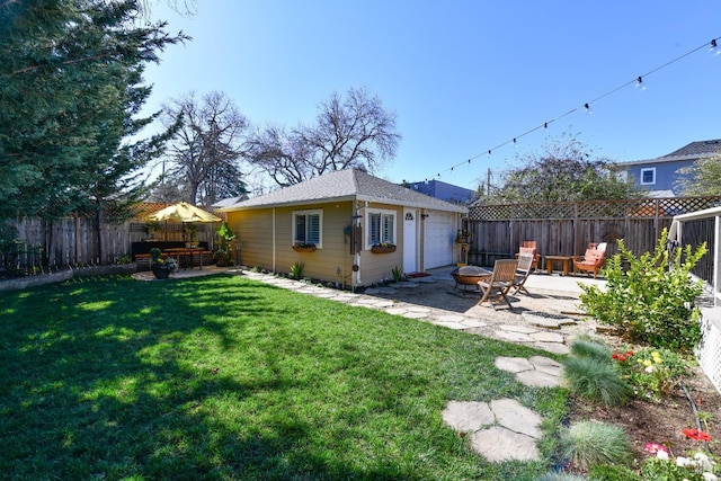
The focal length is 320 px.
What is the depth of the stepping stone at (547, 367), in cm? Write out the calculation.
Edge pixels: (528, 359), (562, 370)
True span ≈ 36.9 cm
Span in the image = √((562 − 528)² + (370 − 359)²) = 36 px
Distance from the camera = focal length × true span ÷ span in the image = 320 × 36.9 ÷ 36 = 328.0 cm
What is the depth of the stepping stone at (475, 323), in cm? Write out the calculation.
Edge pixels: (460, 322), (486, 323)
True span ≈ 38.9 cm
Span in the image = √((486 − 460)² + (323 − 322)²) = 26 px
Distance from the camera = focal length × true span ÷ span in the image = 320 × 38.9 ÷ 26 = 478.8 cm
